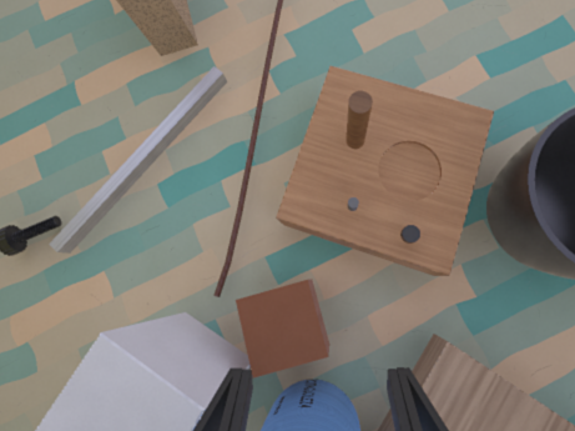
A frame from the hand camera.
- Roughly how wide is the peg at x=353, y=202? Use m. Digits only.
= 0.006
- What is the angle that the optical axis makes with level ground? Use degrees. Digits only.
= 79
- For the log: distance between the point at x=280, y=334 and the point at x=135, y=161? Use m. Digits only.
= 0.147
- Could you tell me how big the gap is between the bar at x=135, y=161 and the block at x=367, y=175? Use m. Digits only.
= 0.072
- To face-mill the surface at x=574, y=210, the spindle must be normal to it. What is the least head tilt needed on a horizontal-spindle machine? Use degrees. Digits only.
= 90
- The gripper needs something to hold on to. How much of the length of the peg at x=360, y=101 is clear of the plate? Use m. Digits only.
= 0.054
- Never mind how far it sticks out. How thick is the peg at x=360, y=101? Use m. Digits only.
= 0.011
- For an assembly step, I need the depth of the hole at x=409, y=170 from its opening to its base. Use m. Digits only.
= 0.004
